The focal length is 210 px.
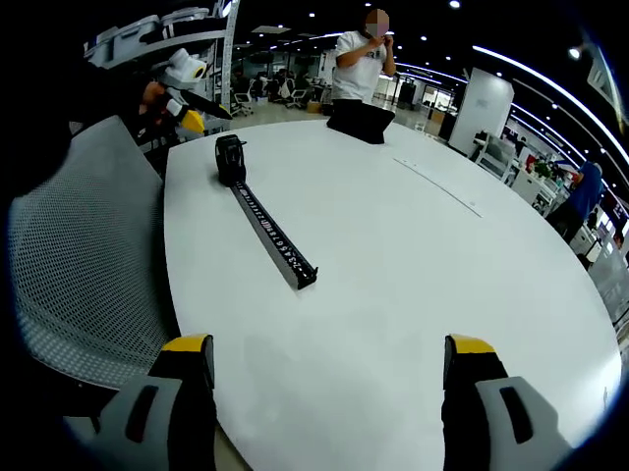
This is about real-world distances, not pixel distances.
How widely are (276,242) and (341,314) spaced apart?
0.379 ft

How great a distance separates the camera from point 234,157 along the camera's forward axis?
1.055 feet

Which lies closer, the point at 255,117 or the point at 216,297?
the point at 216,297

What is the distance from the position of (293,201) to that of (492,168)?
2.857m

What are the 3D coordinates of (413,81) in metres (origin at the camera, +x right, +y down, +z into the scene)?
(2.678, -4.679, 4.374)

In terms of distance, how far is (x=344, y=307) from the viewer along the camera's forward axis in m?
0.213

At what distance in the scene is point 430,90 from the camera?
4204 millimetres

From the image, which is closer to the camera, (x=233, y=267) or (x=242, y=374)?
(x=242, y=374)

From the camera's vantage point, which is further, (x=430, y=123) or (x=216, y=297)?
(x=430, y=123)

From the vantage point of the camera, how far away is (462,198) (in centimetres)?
45.4

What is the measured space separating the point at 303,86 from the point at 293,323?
205.78 inches

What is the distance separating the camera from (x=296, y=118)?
3.377 metres

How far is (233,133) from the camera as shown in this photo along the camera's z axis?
58.8cm

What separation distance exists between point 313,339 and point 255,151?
465 mm

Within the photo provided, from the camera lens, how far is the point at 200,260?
9.00 inches

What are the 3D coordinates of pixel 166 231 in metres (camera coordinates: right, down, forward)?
(-0.237, -0.015, 0.254)

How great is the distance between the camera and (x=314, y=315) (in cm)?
20.2
